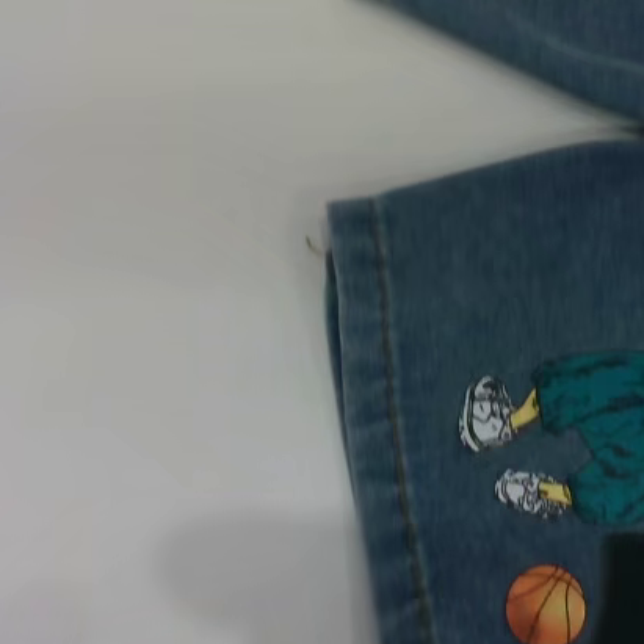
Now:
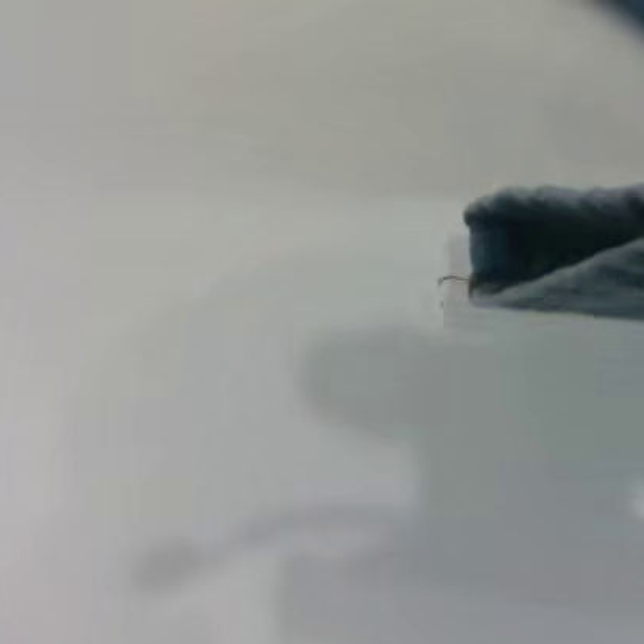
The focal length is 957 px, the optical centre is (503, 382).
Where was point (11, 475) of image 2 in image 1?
out of view
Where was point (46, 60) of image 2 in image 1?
out of view
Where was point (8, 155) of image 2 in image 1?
out of view
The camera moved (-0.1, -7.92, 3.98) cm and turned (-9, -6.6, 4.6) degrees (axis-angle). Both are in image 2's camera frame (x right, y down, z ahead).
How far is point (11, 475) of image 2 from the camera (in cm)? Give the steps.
Match in image 1: out of view, so can't triangulate
Estimated depth ≈ 25.3 cm
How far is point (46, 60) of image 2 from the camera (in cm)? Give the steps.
Match in image 1: out of view, so can't triangulate
Estimated depth ≈ 26.1 cm
